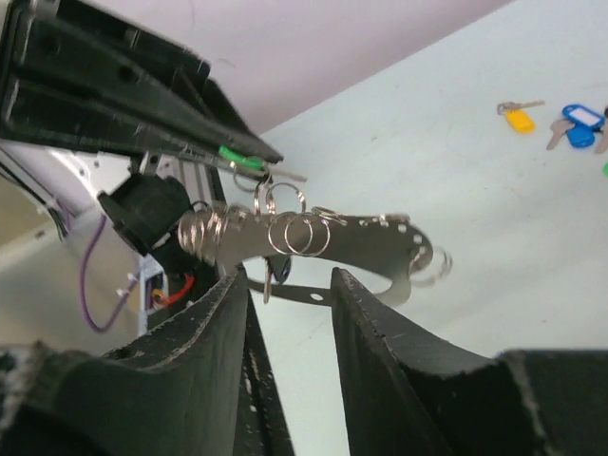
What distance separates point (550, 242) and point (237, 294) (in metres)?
0.365

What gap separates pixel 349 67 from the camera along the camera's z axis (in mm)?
771

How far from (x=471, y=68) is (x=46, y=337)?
29.18 inches

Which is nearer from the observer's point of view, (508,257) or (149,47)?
(149,47)

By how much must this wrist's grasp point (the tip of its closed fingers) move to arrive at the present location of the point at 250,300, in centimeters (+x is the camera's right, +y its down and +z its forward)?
(-5.8, 6.7, 32.8)

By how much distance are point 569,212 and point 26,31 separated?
444mm

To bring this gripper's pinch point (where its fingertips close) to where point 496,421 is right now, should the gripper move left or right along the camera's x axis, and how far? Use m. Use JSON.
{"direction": "right", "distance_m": 0.024}

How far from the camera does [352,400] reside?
10.0 centimetres

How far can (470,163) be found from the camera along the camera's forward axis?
49.2 cm

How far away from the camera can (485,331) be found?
0.353 meters

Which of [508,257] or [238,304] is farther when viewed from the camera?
[508,257]

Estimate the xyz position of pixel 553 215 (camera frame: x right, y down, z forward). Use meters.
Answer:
(0.243, -0.013, 0.404)

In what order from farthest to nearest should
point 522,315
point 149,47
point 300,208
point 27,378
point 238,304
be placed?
1. point 300,208
2. point 522,315
3. point 149,47
4. point 238,304
5. point 27,378

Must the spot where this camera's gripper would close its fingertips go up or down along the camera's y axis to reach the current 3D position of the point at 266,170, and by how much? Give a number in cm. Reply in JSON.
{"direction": "up", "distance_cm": 4.6}

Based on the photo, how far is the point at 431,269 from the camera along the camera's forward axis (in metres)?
0.414

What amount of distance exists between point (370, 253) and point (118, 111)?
0.471ft

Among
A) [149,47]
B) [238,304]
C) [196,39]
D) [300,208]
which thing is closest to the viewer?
[238,304]

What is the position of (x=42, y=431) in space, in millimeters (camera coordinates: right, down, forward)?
(-21, 16, 32)

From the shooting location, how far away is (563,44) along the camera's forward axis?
579 mm

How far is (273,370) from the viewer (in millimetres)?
404

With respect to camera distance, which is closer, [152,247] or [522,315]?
[522,315]

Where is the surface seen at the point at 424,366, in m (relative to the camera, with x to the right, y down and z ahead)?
(0.019, 0.021, 0.064)

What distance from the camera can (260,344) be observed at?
43.0 centimetres

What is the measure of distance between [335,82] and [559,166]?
453mm

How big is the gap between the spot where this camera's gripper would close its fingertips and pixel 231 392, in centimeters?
5.2

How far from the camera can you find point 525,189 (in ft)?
1.432

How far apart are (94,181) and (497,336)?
16.87 inches
